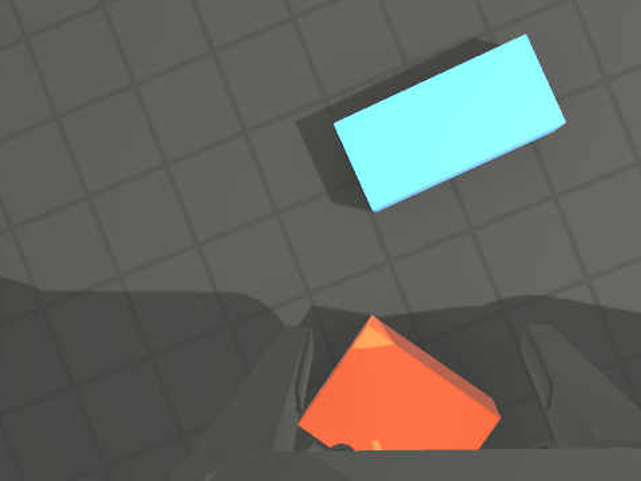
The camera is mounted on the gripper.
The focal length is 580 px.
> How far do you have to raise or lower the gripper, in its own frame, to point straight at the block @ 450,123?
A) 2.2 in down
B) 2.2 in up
B)
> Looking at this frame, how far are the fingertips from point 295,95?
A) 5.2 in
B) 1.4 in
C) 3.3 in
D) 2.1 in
C)
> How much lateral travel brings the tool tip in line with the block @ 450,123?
0.4 in right
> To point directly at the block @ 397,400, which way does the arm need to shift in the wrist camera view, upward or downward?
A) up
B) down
B)
